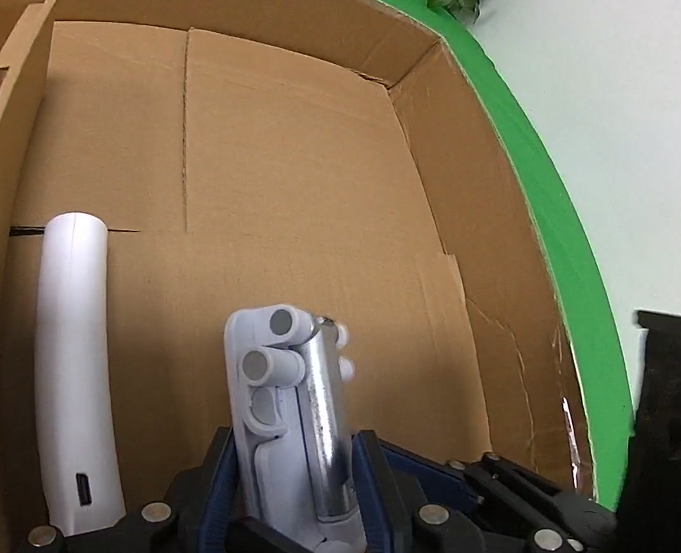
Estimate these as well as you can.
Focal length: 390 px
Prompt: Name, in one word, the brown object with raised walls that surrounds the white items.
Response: Box

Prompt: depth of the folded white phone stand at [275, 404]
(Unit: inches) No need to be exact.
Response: About 4 inches

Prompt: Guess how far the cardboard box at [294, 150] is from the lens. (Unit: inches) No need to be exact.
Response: About 9 inches

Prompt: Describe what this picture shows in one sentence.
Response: A dark robotic gripper reaches into a cardboard box holding a folded white and silver device between its fingers, with a smooth white tube-shaped object lying to the left.

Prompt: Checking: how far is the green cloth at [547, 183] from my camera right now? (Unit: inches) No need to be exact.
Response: About 22 inches

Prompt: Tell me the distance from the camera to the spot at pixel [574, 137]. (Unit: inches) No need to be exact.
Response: About 24 inches

